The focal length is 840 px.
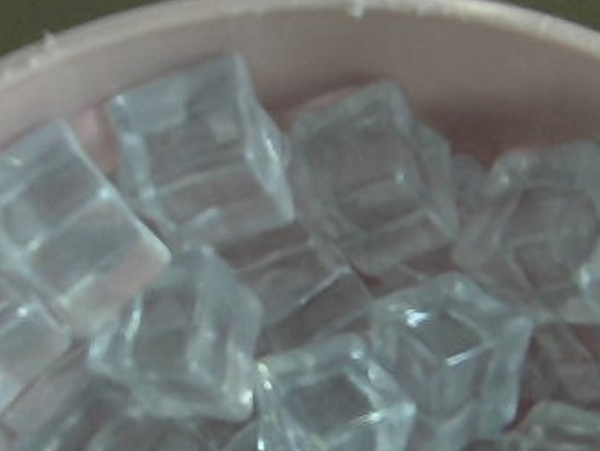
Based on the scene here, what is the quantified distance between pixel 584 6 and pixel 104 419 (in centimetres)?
16.7

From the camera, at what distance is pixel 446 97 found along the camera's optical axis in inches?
5.49

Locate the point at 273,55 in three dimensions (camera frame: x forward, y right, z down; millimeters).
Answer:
(130, -4, -26)

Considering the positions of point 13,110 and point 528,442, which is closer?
point 13,110

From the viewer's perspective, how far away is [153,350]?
0.450ft

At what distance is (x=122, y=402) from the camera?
0.145 meters

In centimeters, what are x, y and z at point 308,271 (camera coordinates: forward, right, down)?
(14.7, 0.1, 0.8)

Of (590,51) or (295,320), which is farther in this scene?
(295,320)

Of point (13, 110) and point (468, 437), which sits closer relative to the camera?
point (13, 110)

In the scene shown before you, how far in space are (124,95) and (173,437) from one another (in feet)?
0.203

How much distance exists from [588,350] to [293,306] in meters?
0.053

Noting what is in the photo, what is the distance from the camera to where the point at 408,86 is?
5.46 inches

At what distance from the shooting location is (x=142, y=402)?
0.469 feet

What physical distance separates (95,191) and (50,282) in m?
0.016

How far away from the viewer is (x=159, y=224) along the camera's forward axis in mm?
134

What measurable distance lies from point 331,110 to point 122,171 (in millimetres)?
36

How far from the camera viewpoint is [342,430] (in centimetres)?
14.4

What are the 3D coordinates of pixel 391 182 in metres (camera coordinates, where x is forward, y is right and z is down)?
(0.140, 0.015, -0.007)

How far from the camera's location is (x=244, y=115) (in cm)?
13.4

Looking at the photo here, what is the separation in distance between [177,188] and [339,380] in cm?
4.4

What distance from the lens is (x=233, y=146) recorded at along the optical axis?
133 millimetres
